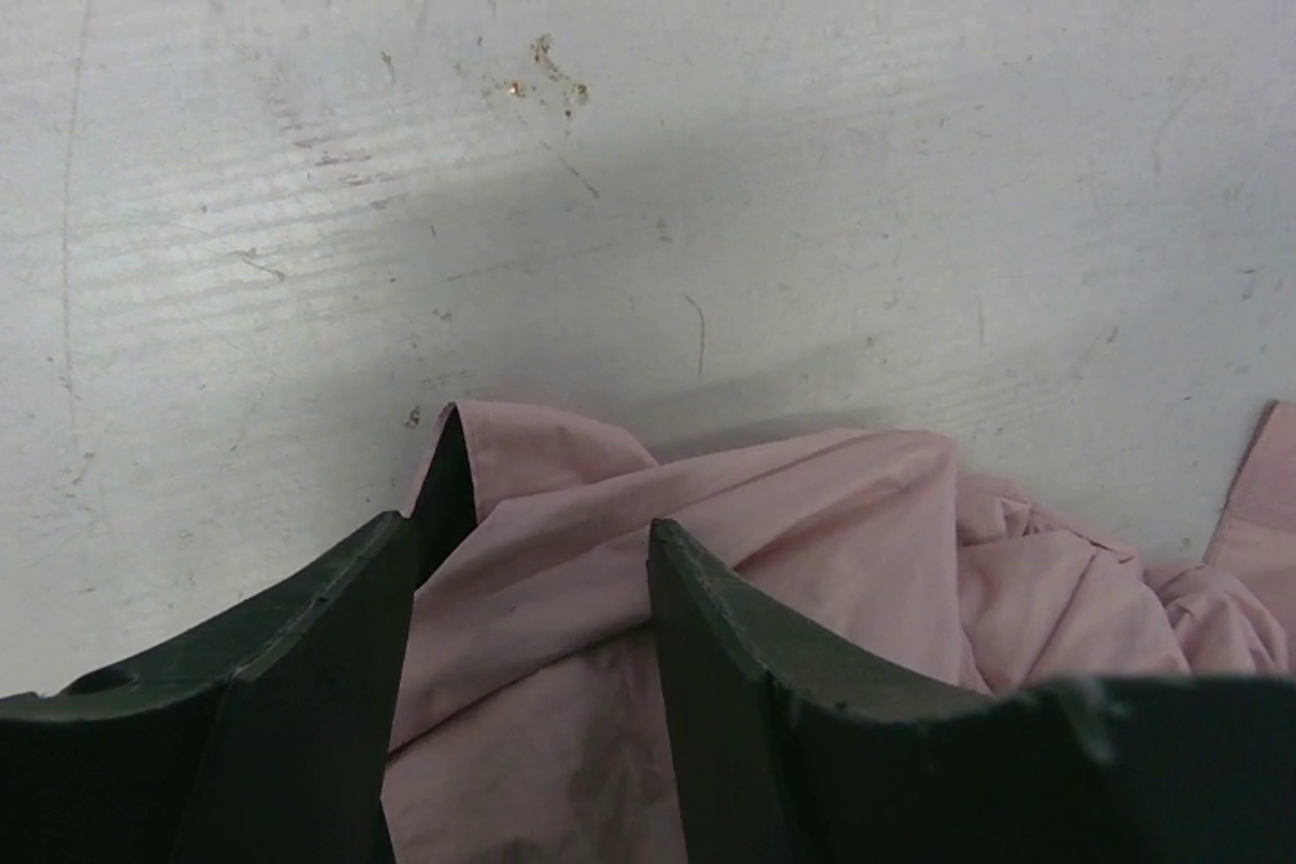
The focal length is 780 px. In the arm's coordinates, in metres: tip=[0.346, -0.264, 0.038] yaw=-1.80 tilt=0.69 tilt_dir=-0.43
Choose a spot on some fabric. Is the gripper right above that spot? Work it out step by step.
Fabric: at (904, 549)
Going straight down, the gripper lands at: (525, 527)
Gap right in the image ≈ 0.068 m
Gap up in the image ≈ -0.002 m
Image right, in the arm's axes = (cos(yaw), sin(yaw)) = (cos(-1.80), sin(-1.80)) = (-0.227, -0.974)
Image up, in the arm's axes = (-sin(yaw), cos(yaw)) = (0.974, -0.227)
Move = gap right · image right + gap up · image up = 0.068 · (-0.227, -0.974) + (-0.002) · (0.974, -0.227) = (-0.017, -0.066) m
Target = tip + move = (0.346, -0.264) + (-0.017, -0.066) = (0.329, -0.330) m
Distance to move = √((-0.017)² + (-0.066)²) = 0.068 m
Lined up (within 0.02 m)? 0.068 ≥ 0.02, so no
